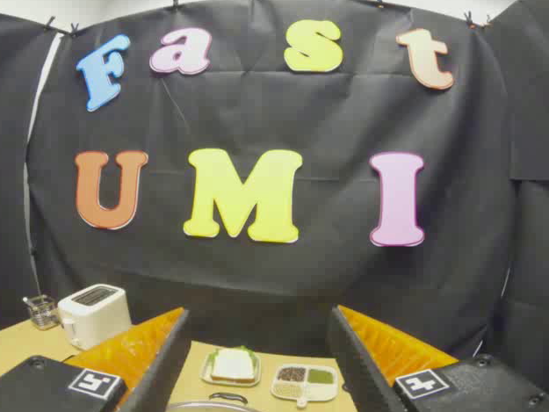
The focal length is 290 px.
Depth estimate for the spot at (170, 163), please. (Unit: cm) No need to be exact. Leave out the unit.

89

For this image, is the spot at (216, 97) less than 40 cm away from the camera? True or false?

false

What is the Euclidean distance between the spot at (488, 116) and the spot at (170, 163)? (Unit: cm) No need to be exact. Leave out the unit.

113

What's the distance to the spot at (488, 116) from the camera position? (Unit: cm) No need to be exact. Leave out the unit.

73

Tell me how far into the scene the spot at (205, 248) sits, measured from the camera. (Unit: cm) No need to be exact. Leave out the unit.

88

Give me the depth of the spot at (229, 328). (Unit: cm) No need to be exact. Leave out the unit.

87

